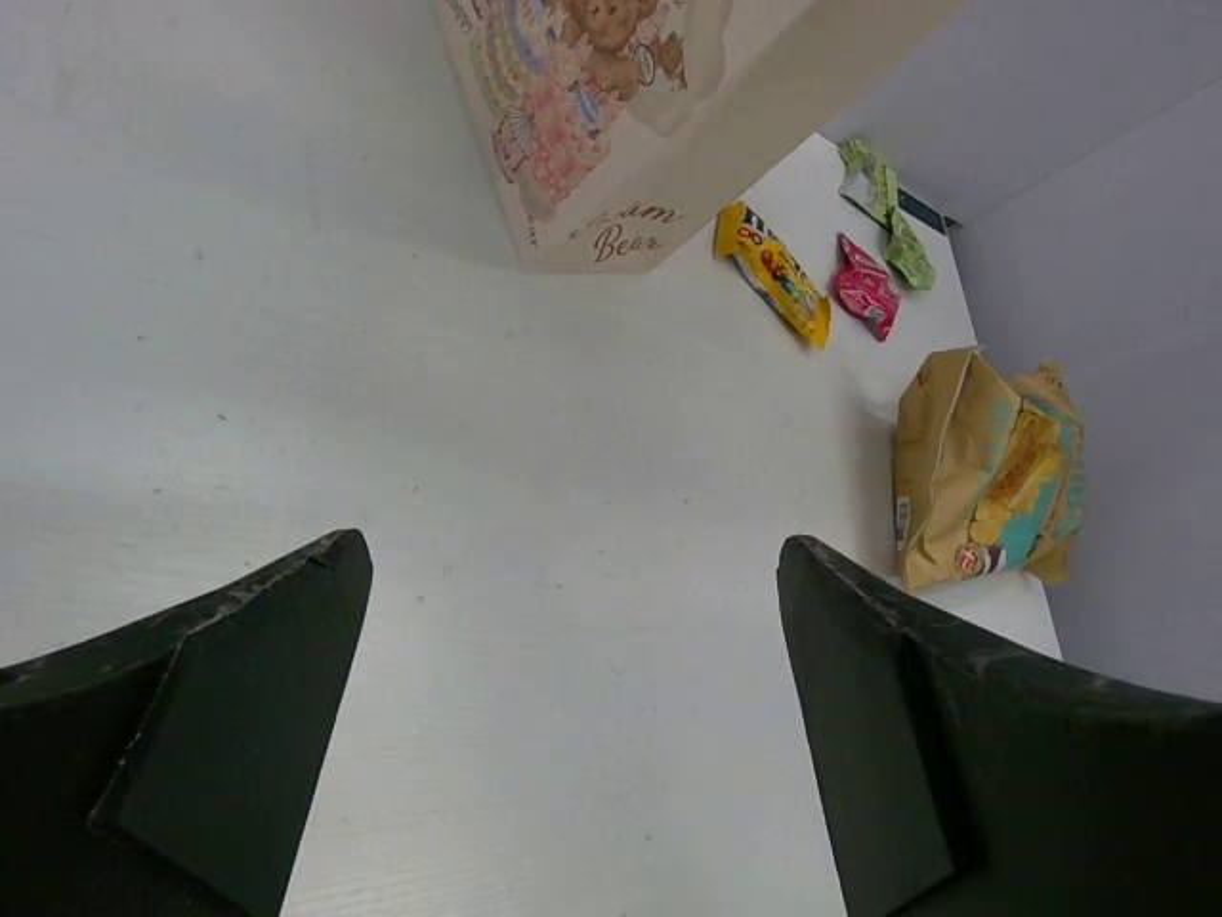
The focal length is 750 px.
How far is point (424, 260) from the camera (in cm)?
42.7
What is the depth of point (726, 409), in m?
0.543
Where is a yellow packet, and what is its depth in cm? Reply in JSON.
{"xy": [760, 256], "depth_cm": 59.4}
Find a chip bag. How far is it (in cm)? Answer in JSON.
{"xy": [990, 472], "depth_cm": 55.9}
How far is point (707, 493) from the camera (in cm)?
50.3
